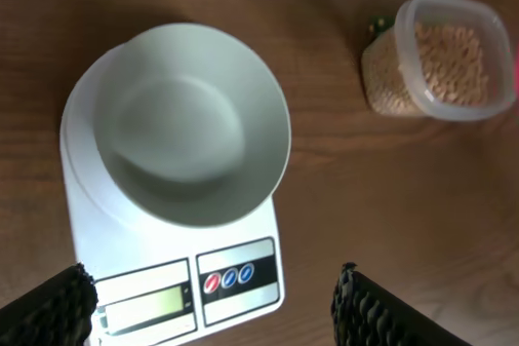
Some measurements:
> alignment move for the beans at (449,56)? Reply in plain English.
Move 0.25 meters to the right and 0.03 meters up to align with the beans at (449,56).
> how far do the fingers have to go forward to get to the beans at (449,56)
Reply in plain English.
That'd be 0.30 meters.
